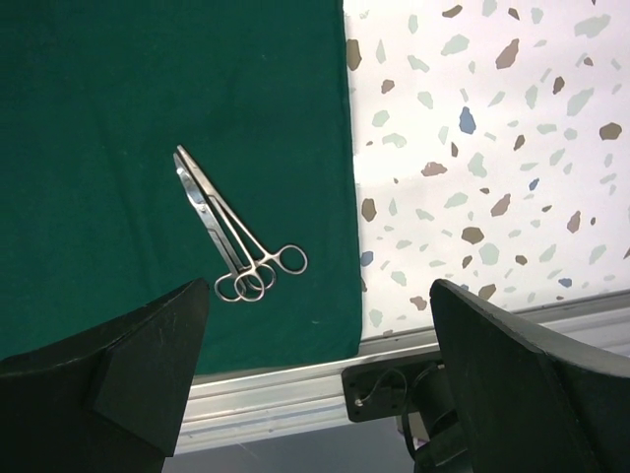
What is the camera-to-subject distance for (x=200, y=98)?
0.907ft

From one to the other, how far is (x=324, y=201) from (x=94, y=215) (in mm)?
182

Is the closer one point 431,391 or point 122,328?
point 122,328

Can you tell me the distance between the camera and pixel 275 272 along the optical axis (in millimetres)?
337

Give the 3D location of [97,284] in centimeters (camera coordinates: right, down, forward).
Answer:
(-19.2, 3.5, 32.7)

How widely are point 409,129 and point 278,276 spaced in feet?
0.54

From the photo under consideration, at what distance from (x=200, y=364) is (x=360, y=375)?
158 mm

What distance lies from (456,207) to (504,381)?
257 mm

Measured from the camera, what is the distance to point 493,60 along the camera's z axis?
0.931 ft

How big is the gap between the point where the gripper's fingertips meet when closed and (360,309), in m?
0.22

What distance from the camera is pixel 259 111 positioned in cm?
28.4

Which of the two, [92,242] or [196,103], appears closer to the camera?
[196,103]

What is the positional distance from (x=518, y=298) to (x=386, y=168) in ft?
0.62

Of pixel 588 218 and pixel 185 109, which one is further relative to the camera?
pixel 588 218

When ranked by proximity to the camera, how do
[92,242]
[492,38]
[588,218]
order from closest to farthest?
[492,38], [92,242], [588,218]

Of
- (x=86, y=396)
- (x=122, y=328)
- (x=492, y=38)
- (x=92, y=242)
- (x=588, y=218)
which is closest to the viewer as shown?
(x=86, y=396)

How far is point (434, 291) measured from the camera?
0.483 feet

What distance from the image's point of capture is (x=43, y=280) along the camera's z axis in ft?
1.05

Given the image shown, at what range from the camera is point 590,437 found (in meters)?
0.06

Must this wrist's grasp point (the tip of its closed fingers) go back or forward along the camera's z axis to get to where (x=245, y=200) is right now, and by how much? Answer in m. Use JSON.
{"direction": "forward", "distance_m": 0.160}

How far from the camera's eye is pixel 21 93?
0.27m

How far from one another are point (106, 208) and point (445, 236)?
0.28 metres

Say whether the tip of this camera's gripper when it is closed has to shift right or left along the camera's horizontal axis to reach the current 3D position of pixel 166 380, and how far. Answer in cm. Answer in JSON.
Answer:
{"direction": "left", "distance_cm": 4.3}

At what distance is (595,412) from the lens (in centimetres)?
6.0

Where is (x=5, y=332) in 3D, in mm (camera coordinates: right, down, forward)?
(-281, 79, 338)

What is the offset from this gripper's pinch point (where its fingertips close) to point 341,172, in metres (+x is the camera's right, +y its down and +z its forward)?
(0.016, -0.073, 0.157)

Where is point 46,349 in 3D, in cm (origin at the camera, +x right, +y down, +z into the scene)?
(-6.0, 2.3, 8.2)
